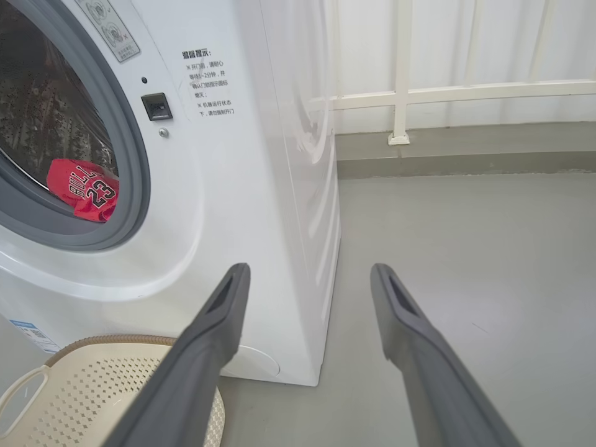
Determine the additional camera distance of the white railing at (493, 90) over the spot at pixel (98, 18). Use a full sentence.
Seen from the camera, the white railing at (493, 90) lies further off than the spot at pixel (98, 18) by about 75.0 cm.
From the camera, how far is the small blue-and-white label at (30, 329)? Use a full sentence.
Along the camera's viewing axis, the small blue-and-white label at (30, 329) is 54.0 cm out.
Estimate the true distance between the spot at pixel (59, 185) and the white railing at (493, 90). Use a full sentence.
The distance from the spot at pixel (59, 185) to the white railing at (493, 90) is 116.9 cm.
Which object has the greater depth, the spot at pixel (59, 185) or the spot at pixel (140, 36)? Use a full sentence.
Comparing the spot at pixel (59, 185) with the spot at pixel (140, 36), the object at greater depth is the spot at pixel (59, 185).
